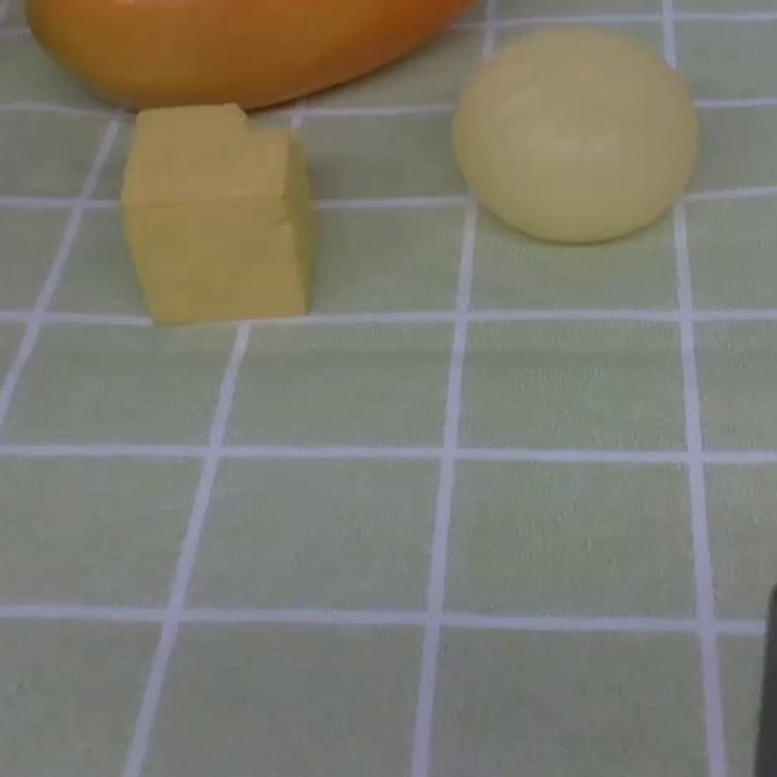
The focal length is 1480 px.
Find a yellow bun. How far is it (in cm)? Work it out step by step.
Pixel: (577, 110)
Endpoints: (452, 134), (697, 134)
Span in the image = 697 − 452 = 245 px
Actual span ≈ 5.4 cm
Distance = focal length × actual span ÷ span in the image = 1480 × 5.4 ÷ 245 = 32.6 cm
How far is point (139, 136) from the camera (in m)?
0.326
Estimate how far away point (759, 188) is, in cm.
34.5
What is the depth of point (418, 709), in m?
0.254
